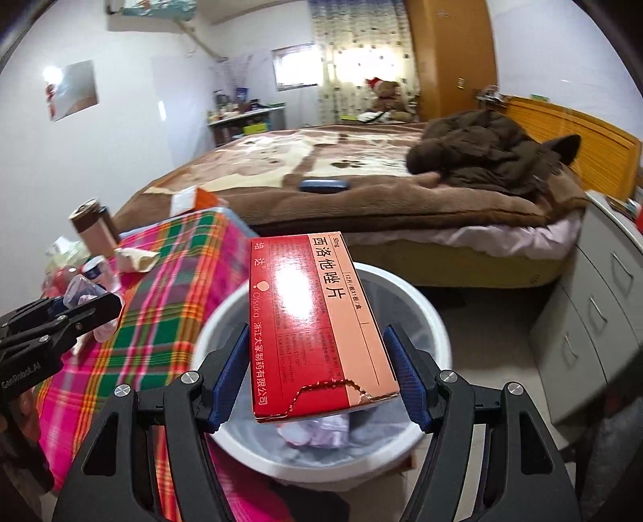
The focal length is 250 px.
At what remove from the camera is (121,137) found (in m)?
1.14

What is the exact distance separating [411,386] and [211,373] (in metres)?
0.07

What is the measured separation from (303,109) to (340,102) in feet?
1.32

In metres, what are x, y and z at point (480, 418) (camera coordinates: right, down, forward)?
(0.057, 0.052, 0.059)

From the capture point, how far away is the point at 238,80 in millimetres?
2064

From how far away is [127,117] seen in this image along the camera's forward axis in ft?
3.72

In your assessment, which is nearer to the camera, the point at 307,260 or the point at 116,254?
the point at 307,260

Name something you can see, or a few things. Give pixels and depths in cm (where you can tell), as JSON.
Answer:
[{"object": "bin", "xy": [434, 321], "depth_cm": 20.7}, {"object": "red medicine box", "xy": [310, 305], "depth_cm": 11.6}, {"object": "grey drawer cabinet", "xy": [595, 313]}]

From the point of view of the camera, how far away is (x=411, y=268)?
574 millimetres

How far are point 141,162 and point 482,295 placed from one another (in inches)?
87.06

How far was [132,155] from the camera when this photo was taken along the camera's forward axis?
1277mm

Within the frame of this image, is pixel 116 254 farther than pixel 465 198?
No

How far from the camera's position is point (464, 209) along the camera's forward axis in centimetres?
49.2

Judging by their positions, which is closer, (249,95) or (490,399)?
(490,399)

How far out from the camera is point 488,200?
0.48m

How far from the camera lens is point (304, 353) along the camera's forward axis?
0.10m

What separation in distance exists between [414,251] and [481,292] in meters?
0.53

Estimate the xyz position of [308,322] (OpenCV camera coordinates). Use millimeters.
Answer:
(-3, 25, 109)
